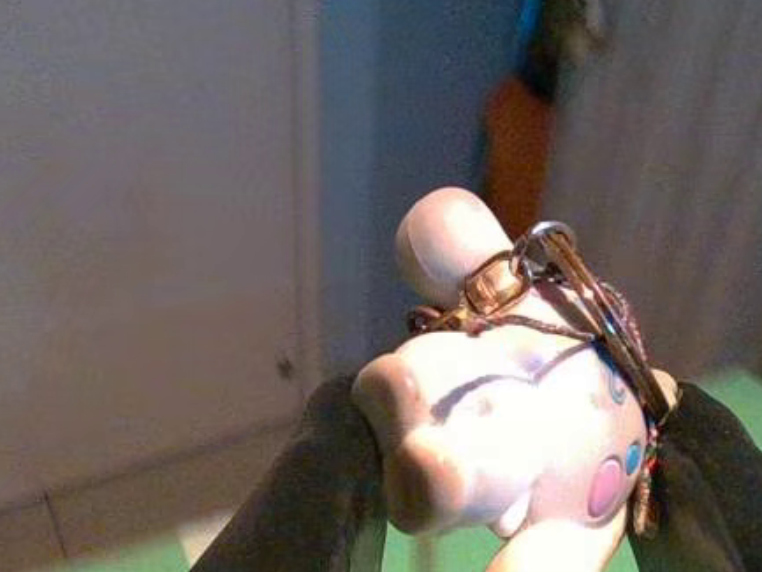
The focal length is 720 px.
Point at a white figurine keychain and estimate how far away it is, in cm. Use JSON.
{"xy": [520, 405], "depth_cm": 8.0}
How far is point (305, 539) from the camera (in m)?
0.065
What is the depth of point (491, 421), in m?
0.078
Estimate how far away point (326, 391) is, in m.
0.092
